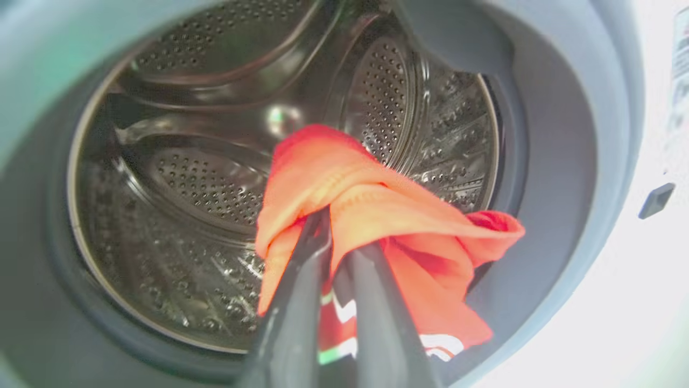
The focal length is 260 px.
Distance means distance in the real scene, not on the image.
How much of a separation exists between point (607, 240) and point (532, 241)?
61 millimetres

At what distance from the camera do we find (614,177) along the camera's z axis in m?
0.139

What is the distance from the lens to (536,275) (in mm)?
213

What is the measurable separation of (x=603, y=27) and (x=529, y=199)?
0.534 feet

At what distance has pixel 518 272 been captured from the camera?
228 mm

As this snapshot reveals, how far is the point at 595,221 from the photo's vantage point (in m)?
0.161

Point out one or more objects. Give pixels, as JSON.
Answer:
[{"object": "perforated steel drum", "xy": [204, 184]}, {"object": "red clothes", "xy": [377, 205]}]

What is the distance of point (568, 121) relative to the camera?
144mm

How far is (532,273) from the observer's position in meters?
0.216

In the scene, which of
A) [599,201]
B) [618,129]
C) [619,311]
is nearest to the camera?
[618,129]

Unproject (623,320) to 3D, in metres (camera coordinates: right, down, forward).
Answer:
(0.242, 0.115, 0.216)

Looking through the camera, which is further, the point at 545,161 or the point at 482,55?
the point at 545,161

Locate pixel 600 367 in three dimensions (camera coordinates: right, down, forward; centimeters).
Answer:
(23.7, 16.6, 23.0)

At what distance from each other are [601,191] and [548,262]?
0.254ft

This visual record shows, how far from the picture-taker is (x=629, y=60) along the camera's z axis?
0.091m

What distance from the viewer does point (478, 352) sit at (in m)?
0.232

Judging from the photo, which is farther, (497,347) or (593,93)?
(497,347)

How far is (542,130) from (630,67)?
0.083 m
